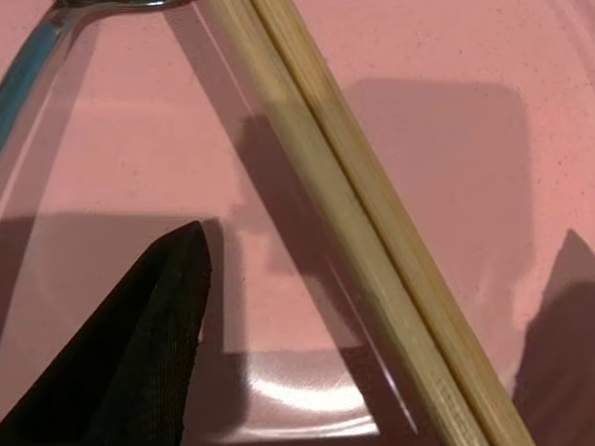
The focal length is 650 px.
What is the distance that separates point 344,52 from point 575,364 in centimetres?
9.8

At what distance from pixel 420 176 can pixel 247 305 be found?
0.054 m

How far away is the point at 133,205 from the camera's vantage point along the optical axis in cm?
15.6

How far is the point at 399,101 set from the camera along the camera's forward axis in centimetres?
16.8

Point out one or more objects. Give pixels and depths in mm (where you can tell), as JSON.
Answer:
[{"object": "pink plate", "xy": [566, 149], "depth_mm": 163}, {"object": "chopsticks", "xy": [367, 228]}]

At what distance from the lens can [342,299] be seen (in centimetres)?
15.2

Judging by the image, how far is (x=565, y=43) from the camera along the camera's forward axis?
168mm

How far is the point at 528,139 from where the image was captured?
164 millimetres

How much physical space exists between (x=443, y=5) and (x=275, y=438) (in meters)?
0.119

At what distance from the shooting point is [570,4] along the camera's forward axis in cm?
16.7

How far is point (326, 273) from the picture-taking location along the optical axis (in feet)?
0.504

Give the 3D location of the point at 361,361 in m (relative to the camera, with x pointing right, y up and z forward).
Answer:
(0.014, -0.032, 0.147)

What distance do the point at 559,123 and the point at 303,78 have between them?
0.254 ft

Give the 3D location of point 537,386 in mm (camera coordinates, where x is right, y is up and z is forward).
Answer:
(57, -39, 147)

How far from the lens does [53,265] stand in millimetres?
151
